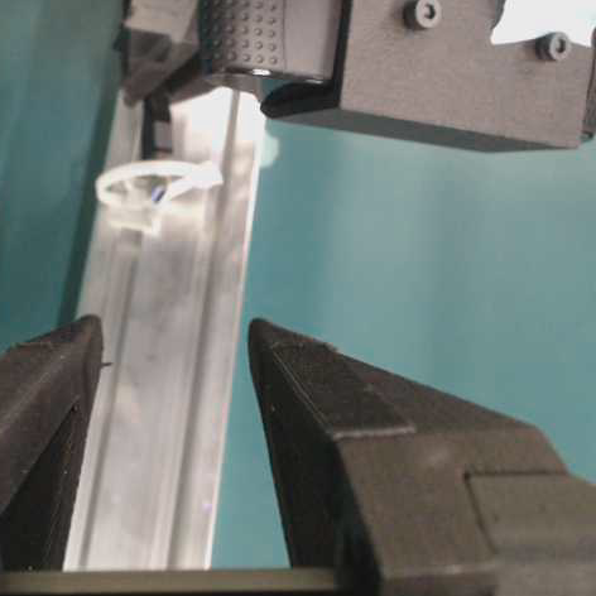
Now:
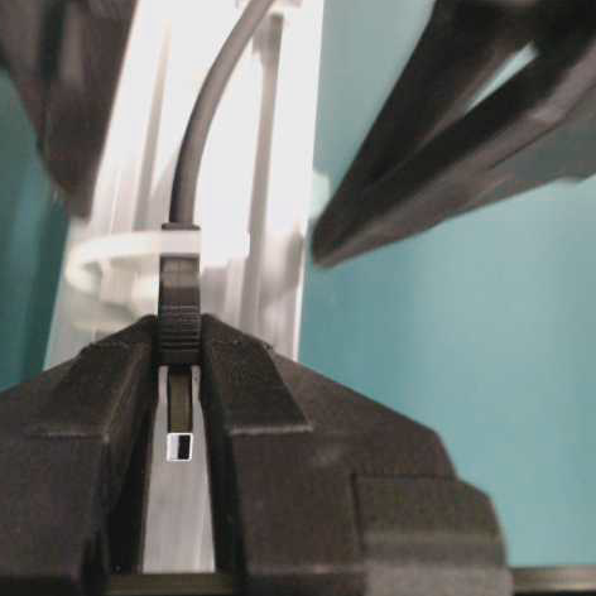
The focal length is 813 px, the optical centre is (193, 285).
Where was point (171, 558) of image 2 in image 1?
[163, 365]
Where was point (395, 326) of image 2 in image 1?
[318, 240]
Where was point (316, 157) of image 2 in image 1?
[271, 126]
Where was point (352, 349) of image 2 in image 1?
[288, 254]
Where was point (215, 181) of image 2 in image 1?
[201, 137]
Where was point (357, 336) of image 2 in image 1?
[292, 246]
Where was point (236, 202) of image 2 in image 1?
[214, 151]
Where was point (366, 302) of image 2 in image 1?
[299, 224]
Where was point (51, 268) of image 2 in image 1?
[89, 191]
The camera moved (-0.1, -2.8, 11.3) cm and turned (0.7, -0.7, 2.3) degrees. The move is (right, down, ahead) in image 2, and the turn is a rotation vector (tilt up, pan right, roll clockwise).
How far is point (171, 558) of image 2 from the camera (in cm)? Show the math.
Same point in image 1: (163, 365)
Lens distortion: small
Without the rotation = (163, 365) rotated by (-0.7, 0.7, -2.3) degrees = (176, 376)
Disparity in y = 376 − 558 = -182 px
Pixels from centre = 376 − 285 = 91 px
Depth = (focal length × move down − pixels from centre × move ahead) ÷ disparity = (813 × (-2.8) − 91 × 11.3) ÷ (-182) = (-2276.4 − 1028.3) ÷ (-182) = -3304.7 ÷ (-182) = 18.2 cm
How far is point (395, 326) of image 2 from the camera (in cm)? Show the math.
Same point in image 1: (318, 240)
Lens distortion: small
Without the rotation = (318, 240) rotated by (-0.7, 0.7, -2.3) degrees = (326, 245)
Disparity in y = 245 − 326 = -81 px
Pixels from centre = 245 − 285 = -40 px
Depth = (focal length × move down − pixels from centre × move ahead) ÷ disparity = (813 × (-2.8) − (-40) × 11.3) ÷ (-81) = (-2276.4 − (-452)) ÷ (-81) = -1824.4 ÷ (-81) = 22.5 cm
